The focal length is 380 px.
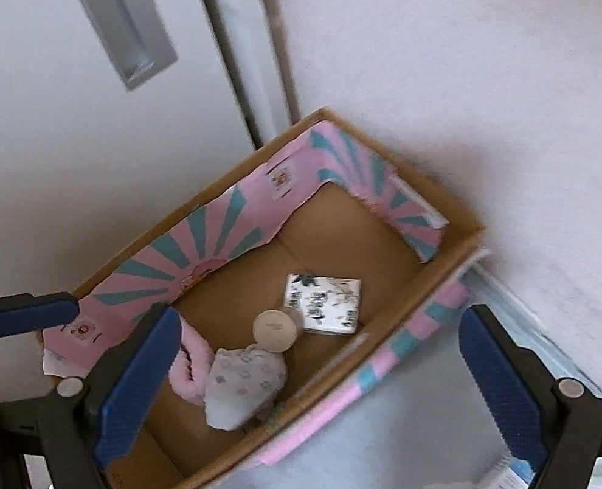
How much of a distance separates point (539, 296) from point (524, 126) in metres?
0.139

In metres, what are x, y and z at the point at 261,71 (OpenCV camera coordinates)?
(-0.033, -0.142, 0.284)

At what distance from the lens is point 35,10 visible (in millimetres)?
176

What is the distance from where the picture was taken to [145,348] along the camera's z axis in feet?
0.281

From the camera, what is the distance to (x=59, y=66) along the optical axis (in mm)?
223

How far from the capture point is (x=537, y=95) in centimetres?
14.8

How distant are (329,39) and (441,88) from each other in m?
0.100

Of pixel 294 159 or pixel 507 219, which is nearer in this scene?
pixel 507 219

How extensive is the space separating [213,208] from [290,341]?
12.0 centimetres

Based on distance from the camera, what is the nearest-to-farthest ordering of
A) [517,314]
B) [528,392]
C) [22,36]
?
1. [528,392]
2. [22,36]
3. [517,314]

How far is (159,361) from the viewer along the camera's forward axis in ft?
0.297

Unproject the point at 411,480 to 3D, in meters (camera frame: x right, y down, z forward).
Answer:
(0.079, 0.179, 0.230)

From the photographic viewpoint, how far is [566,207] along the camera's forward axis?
174 millimetres

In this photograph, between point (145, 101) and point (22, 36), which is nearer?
point (22, 36)

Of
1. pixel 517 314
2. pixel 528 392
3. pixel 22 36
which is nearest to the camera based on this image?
pixel 528 392

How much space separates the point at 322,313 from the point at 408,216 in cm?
10.2

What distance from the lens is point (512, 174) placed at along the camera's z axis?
19.8 cm

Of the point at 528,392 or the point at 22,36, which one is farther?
the point at 22,36

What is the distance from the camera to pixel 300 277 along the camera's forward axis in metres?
0.312

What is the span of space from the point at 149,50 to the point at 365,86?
0.176m

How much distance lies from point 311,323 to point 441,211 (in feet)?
0.433

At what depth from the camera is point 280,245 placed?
0.338m

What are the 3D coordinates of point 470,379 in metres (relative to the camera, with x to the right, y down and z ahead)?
(0.131, 0.109, 0.258)
